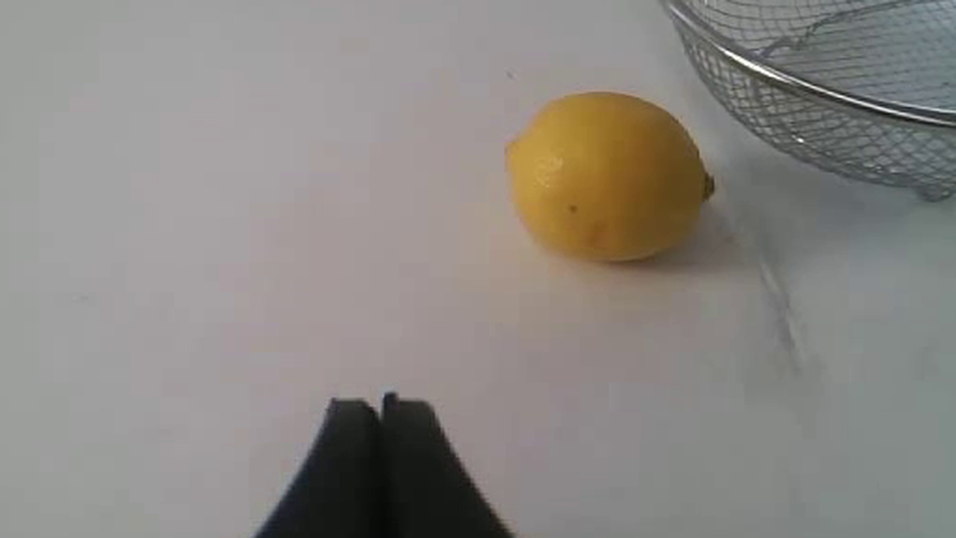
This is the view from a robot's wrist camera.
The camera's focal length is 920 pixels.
Input: Estimate the gripper-frame move that brings the fingertips to the basket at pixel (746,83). Report lengths in cm. Spell it out.
Output: Right by twelve centimetres; up by one centimetre; forward by twenty centimetres.
Input: Is the gripper more to the left than the lemon is? Write 1 for yes and 0 for no.
Output: 1
Input: Still short of the lemon after the jaws advance 30 centimetres straight ahead? Write 1 for yes and 0 for no.
Output: 0
